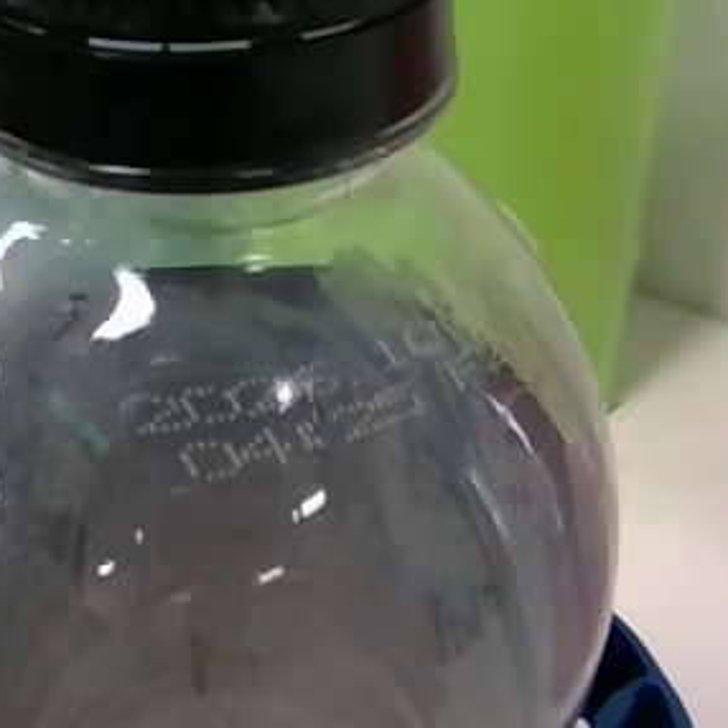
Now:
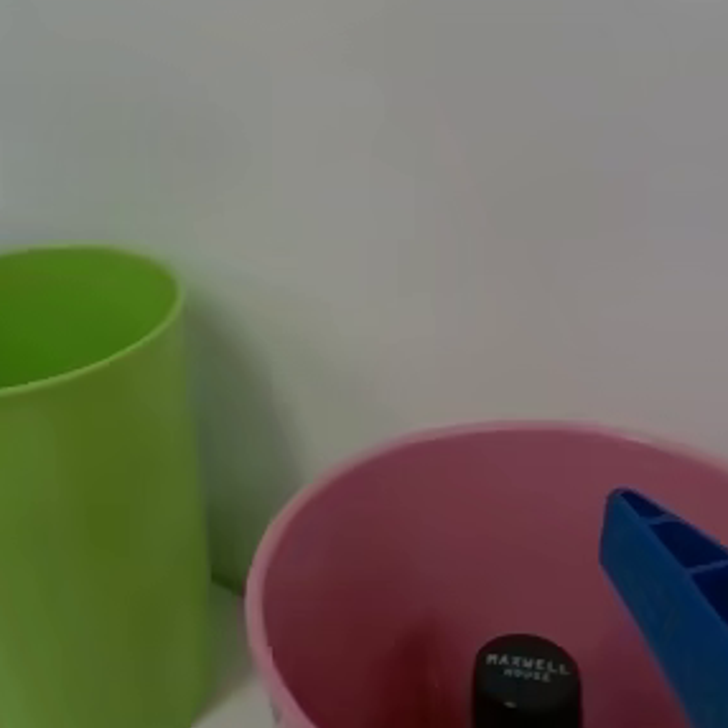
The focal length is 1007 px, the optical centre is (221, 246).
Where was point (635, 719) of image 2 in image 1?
out of view
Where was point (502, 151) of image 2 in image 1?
out of view
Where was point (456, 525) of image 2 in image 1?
out of view
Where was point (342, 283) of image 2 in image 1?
out of view
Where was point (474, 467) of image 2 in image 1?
out of view
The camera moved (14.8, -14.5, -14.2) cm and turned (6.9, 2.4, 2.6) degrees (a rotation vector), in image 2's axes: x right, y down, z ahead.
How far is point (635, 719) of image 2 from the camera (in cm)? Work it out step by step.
Match in image 1: out of view, so can't triangulate
Depth ≈ 33.8 cm
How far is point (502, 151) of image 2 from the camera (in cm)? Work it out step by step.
Match in image 1: out of view, so can't triangulate
Depth ≈ 38.2 cm
